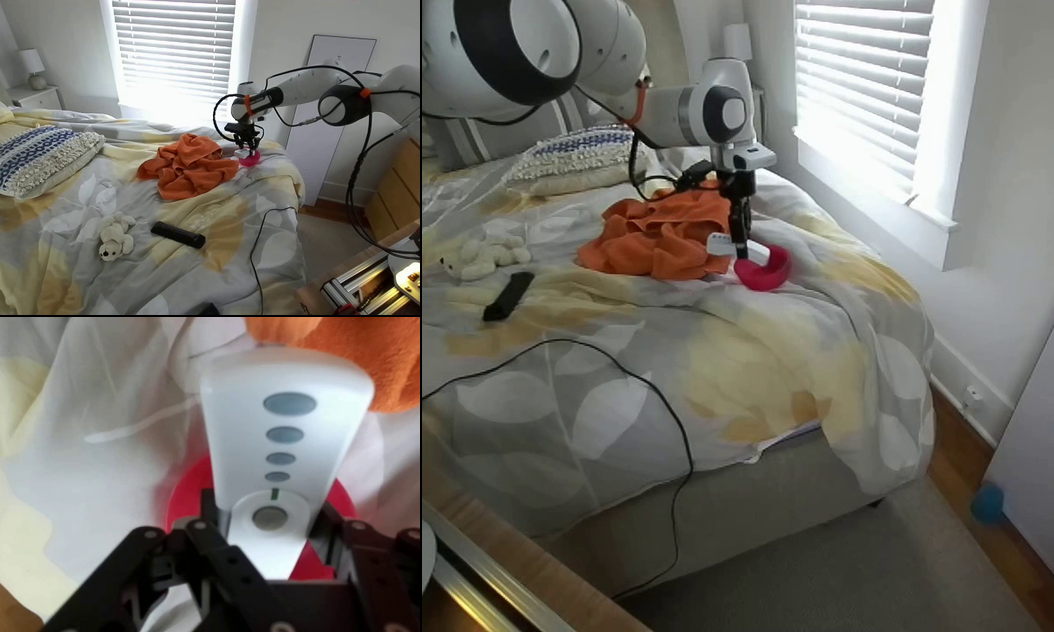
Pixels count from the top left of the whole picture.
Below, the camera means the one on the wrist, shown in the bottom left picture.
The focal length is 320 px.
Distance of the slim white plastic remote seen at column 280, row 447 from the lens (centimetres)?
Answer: 11.6 centimetres
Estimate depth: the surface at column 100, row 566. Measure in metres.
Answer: 0.099 metres
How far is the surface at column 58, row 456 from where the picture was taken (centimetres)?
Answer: 19.1 centimetres
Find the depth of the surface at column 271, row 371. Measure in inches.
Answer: 3.9 inches
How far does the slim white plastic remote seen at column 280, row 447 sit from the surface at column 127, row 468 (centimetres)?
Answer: 11.3 centimetres
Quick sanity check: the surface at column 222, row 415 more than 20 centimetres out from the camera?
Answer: no
